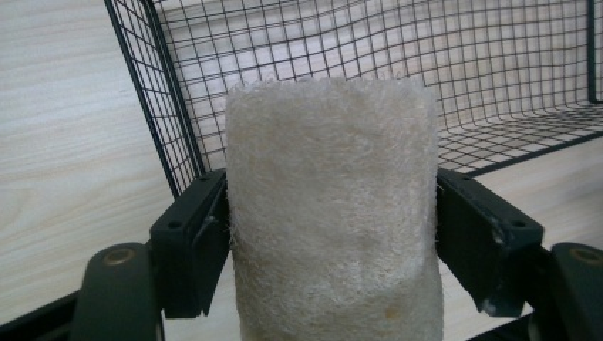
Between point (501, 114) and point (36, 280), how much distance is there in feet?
1.268

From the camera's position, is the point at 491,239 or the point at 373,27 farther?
the point at 373,27

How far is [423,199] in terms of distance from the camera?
8.2 cm

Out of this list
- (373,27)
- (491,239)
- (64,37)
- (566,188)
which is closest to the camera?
(491,239)

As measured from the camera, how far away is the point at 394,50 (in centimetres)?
24.1

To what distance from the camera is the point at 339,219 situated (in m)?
0.075

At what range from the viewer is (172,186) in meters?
0.144

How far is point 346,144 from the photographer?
73 millimetres

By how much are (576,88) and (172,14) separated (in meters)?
0.351

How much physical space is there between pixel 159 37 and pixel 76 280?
0.180 meters

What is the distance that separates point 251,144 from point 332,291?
4.2 cm

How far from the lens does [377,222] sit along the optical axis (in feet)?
0.250

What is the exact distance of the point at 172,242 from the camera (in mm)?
65

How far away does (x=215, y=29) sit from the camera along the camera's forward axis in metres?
0.210

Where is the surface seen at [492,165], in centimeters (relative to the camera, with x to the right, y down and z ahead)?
(11.3, -0.3, 18.1)

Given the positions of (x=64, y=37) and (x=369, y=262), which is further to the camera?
(x=64, y=37)

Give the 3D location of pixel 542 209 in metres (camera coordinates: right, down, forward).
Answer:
(0.237, 0.038, 0.301)
